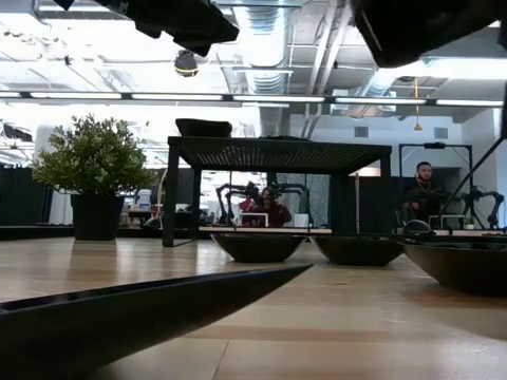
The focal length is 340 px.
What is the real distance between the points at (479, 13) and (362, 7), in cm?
4.7
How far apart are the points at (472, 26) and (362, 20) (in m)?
0.045
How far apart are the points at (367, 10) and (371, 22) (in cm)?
0.7
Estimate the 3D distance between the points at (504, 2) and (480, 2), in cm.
1.0
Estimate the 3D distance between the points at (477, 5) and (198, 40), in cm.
27.1
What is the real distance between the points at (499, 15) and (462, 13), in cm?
1.5
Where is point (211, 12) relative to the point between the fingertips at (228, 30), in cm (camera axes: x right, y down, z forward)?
-1.3, -0.9, -1.4
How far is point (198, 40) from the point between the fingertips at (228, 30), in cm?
4.2
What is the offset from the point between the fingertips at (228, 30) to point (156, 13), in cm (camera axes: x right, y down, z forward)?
-6.1, -1.0, -0.9
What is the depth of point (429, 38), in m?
0.130
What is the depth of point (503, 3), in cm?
11.7
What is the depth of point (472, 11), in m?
0.119
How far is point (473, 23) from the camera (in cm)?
12.5
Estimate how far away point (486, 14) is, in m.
0.121
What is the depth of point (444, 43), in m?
0.132
